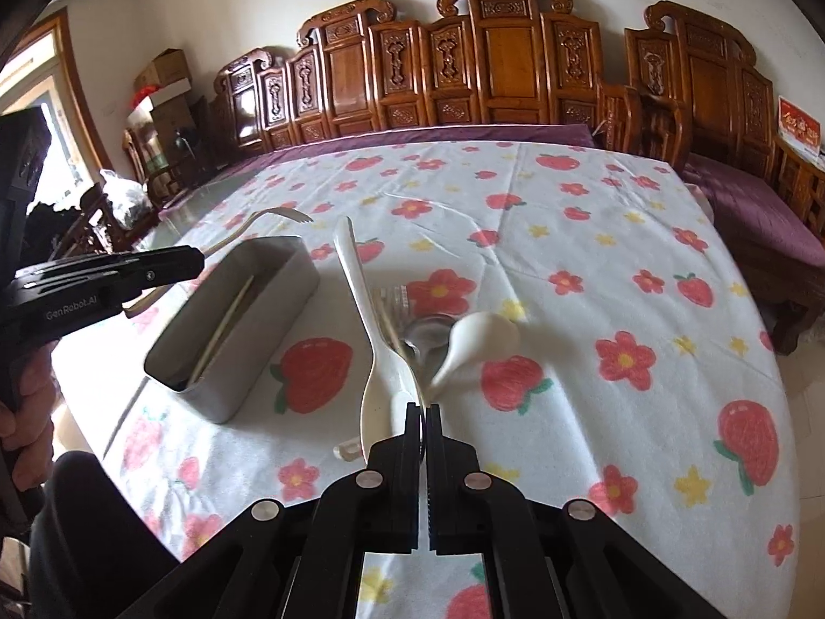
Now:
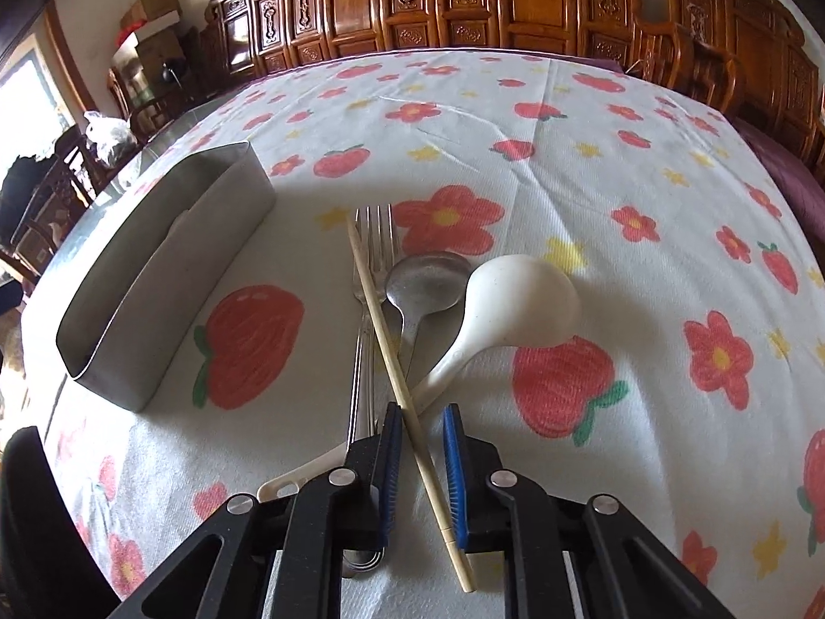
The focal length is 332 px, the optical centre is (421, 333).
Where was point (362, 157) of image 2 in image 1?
[379, 249]
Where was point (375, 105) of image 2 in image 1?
[382, 201]
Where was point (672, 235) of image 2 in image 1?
[594, 284]
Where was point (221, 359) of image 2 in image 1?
[296, 384]
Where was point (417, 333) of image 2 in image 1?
[425, 360]
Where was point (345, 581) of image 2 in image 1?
hidden
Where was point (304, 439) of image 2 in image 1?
[359, 424]
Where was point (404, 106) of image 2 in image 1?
[405, 203]
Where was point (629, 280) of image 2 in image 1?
[556, 320]
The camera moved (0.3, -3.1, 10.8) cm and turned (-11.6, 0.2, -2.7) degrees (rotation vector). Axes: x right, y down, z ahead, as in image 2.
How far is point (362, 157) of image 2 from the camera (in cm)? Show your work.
In image 1: (379, 249)
Lens distortion: too large to triangulate
Depth ≈ 24.4 cm
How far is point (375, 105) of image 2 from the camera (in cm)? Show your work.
In image 1: (382, 201)
Lens distortion: too large to triangulate
Depth ≈ 31.0 cm
